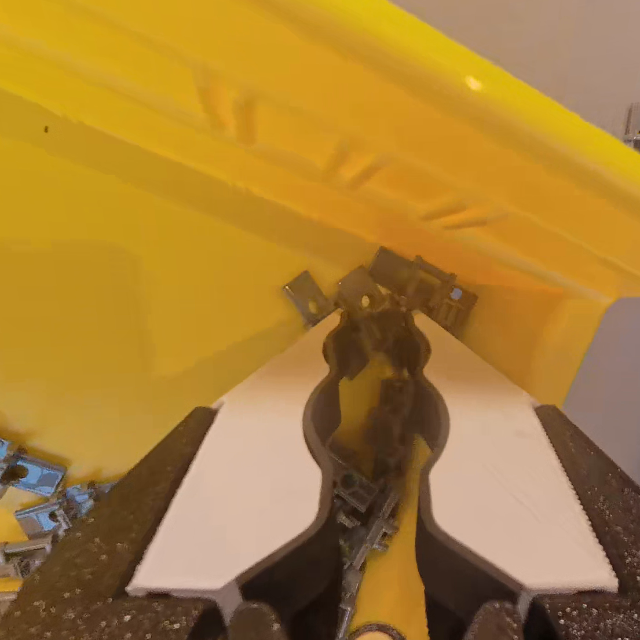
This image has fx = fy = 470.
> Say which is nearer to the lens: point (609,69) or point (548,522).
Point (548,522)
> Estimate the true distance between point (260,251) and point (508,514). (in cm)
11.2 cm
> Please compare point (300,79) and point (120,245) and say which is nearer to the camera.
Point (300,79)
> Give me the difference in range between point (260,251) and point (508,514), the first being farther. (in cm)
8.8 cm
> What distance is point (177,247) from the camera at (cm)?
15.3 cm
> What distance separates point (548,522) from point (609,69) (cm)?
16.3 cm
